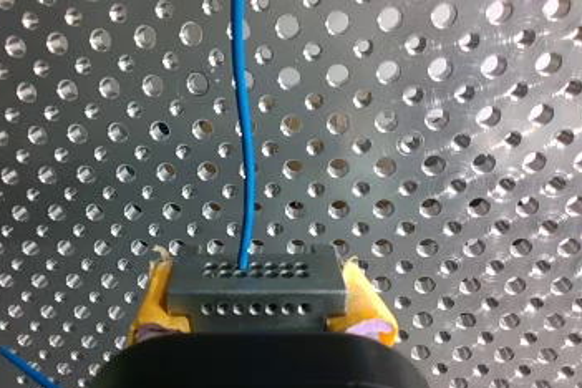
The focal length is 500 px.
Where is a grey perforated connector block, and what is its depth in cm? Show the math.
Position in the image: (281, 295)
Edges: (168, 288), (344, 288)
Size in pixels = 344 - 168 = 176 px
Physical size: about 4.1 cm
Distance from the camera = focal length * physical size / size in pixels = 500 * 4.1 / 176 = 11.6 cm
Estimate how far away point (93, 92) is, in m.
0.23
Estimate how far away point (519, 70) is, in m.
0.20
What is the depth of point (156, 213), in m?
0.25
